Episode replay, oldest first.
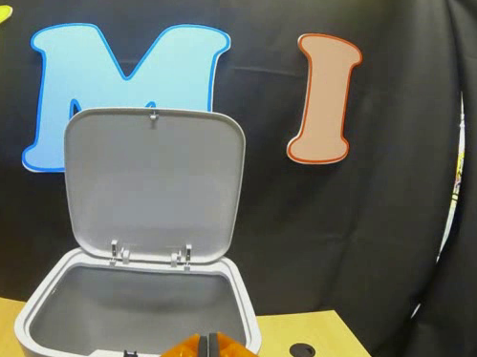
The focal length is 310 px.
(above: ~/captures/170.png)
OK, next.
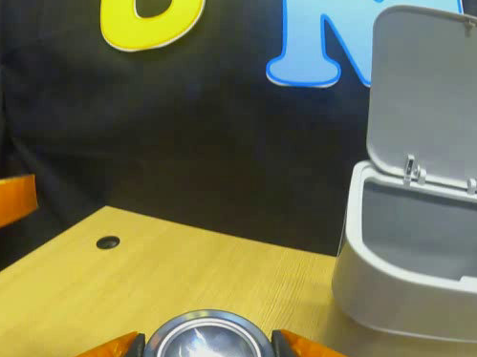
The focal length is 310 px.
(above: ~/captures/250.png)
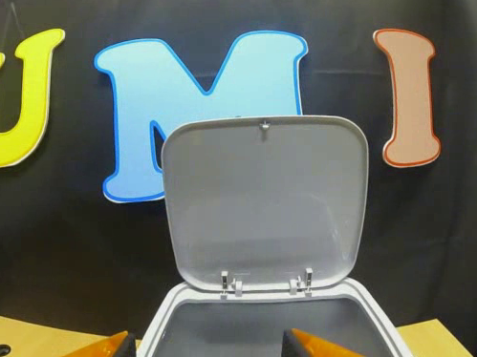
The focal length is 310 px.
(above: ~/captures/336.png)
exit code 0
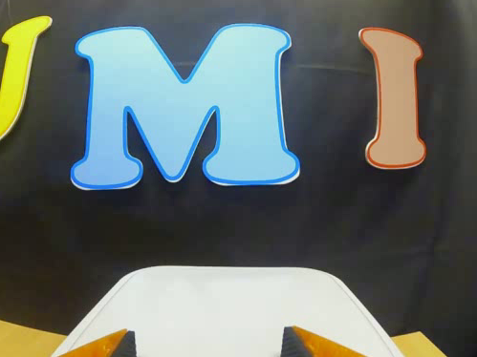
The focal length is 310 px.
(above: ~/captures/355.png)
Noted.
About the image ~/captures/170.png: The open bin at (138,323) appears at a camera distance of 0.358m.
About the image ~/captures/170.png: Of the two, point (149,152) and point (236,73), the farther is point (236,73).
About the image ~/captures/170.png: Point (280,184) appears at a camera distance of 0.562m.
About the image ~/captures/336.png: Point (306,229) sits 0.276m from the camera.
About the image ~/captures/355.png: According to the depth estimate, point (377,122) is 0.460m from the camera.
